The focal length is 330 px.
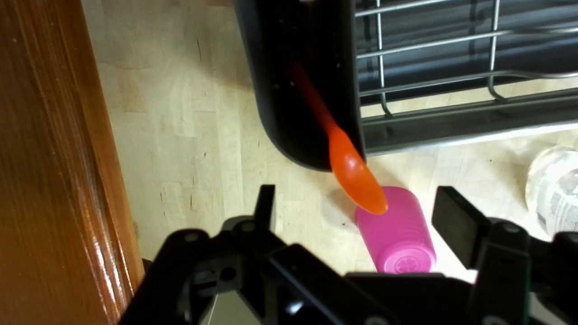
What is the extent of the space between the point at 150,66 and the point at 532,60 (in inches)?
13.28

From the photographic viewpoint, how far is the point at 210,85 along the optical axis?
0.332 m

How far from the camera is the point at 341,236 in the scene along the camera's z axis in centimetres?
40.9

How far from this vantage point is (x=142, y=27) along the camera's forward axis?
31.1cm

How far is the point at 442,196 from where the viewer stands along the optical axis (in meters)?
0.152

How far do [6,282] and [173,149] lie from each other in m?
0.178

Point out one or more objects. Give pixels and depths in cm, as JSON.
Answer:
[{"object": "grey cutlery holder", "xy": [266, 106], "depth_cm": 18.3}, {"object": "orange spoon", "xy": [354, 174], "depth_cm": 16.7}]

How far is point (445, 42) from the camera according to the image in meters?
0.260

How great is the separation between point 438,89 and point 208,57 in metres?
0.212

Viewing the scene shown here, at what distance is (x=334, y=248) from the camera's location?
41.7 centimetres

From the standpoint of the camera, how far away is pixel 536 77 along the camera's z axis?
0.885 ft

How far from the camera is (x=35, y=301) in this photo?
0.839 feet

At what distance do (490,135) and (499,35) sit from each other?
0.093 m

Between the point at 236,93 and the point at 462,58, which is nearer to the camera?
the point at 462,58

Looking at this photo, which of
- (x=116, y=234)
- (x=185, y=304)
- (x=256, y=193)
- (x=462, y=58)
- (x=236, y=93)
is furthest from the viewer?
(x=256, y=193)

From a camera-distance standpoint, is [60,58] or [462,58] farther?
[462,58]

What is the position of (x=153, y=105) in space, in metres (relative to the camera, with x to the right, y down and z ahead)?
(-0.144, -0.060, 0.345)

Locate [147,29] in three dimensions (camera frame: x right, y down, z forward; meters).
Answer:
(-0.135, -0.126, 0.311)
